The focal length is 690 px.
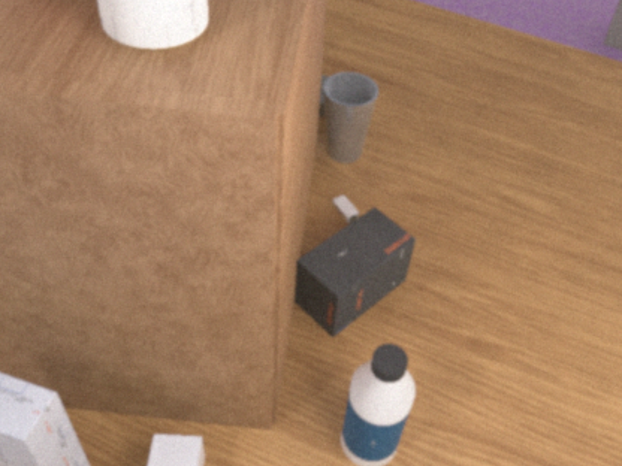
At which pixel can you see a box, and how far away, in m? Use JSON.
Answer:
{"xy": [353, 271], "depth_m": 0.728}

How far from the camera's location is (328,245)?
29.47 inches

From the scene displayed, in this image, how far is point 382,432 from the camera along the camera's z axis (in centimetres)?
61.3

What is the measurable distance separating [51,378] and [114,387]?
58 mm

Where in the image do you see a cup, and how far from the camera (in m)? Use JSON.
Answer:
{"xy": [347, 118], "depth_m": 0.876}

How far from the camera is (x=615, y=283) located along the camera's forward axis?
32.82 inches

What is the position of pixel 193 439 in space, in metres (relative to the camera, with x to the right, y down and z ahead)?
(-0.105, 0.187, 0.638)

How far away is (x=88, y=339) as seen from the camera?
59.5 cm

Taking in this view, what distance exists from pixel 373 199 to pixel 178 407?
375mm

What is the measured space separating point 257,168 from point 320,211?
18.38 inches

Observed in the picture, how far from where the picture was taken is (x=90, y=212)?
1.541 ft

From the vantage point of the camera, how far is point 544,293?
81.8 centimetres

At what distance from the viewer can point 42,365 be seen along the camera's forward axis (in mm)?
636

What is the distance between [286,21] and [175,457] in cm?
39.2

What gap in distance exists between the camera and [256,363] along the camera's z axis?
0.598m

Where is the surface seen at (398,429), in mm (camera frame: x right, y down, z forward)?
(78, 174, 621)
